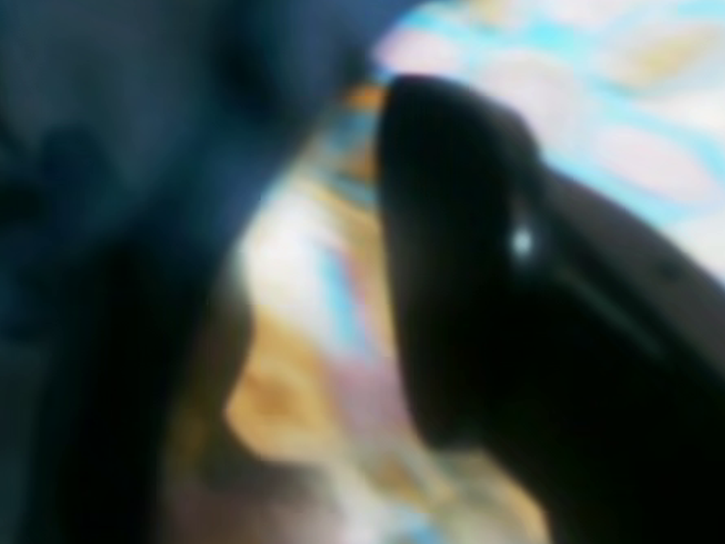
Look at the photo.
1. What's the camera's distance to pixel (672, 126), in centimeters?
approx. 14.9cm
2. What's the camera's distance to pixel (140, 463), in centimeters?
approx. 16.7cm
3. What's the camera's distance to pixel (681, 98), in centimeters?
approx. 14.9cm
4. What's the camera's distance to pixel (54, 245), in centimeters?
approx. 14.5cm
5. What's the camera's distance to pixel (316, 479), in centimeters?
approx. 16.8cm
6. What's the camera's distance to pixel (357, 20), in centimeters?
approx. 14.8cm
7. what is distance between pixel (701, 67) and pixel (672, 126)
[centimeters]
approx. 1.0cm
